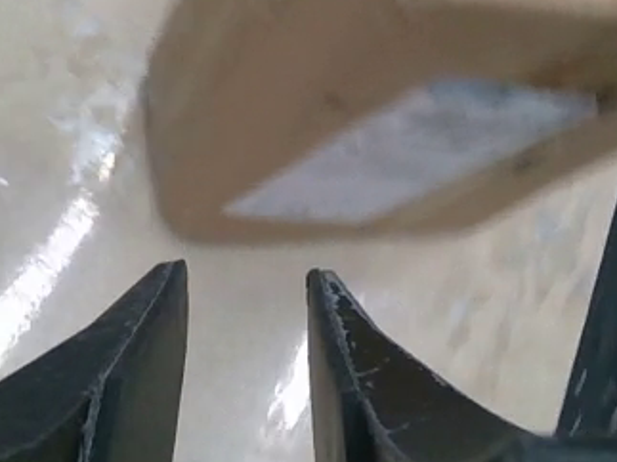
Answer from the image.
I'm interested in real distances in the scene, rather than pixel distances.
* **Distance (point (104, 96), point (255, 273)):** 0.112 meters
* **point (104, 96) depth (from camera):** 0.353 meters
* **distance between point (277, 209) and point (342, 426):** 0.231 meters
